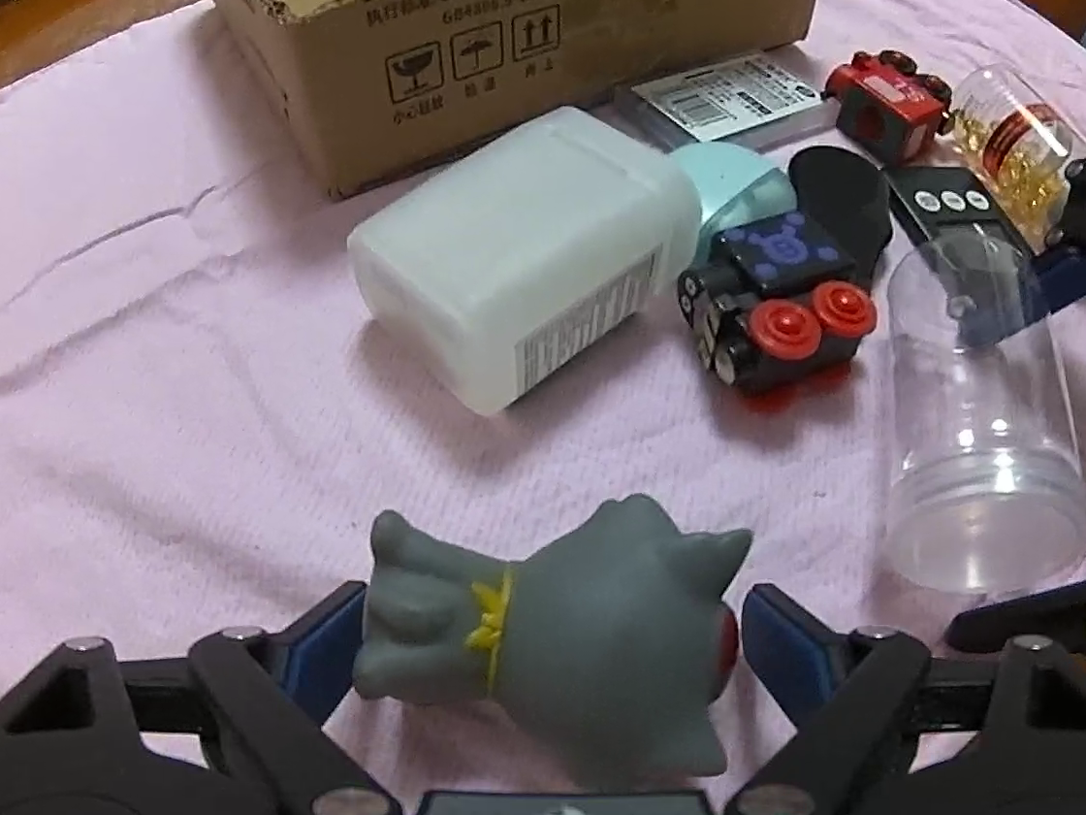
Now find how far the pink cloth at pixel (148, 421) is from the white plastic container at pixel (553, 233). Round it.
About 0.13 m, straight-line.
Please report the distance between the lens and the pink cloth. Round it.
About 0.19 m.
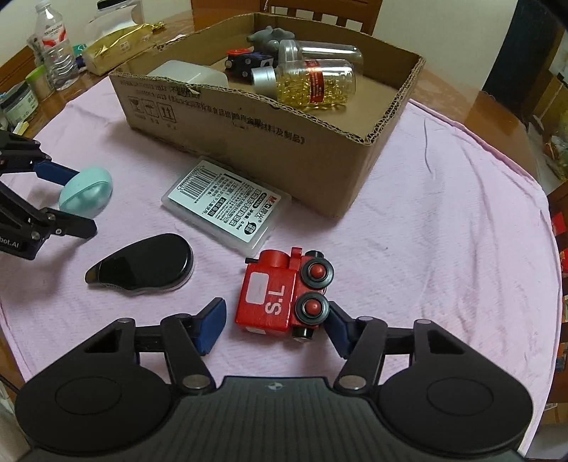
Now find how far the black teardrop-shaped case at pixel (152, 263) is from the red toy train at pixel (283, 291). Round it.
About 0.09 m, straight-line.
Please report the distance between the lens and the red toy train at pixel (283, 291). Round it.
About 0.14 m.
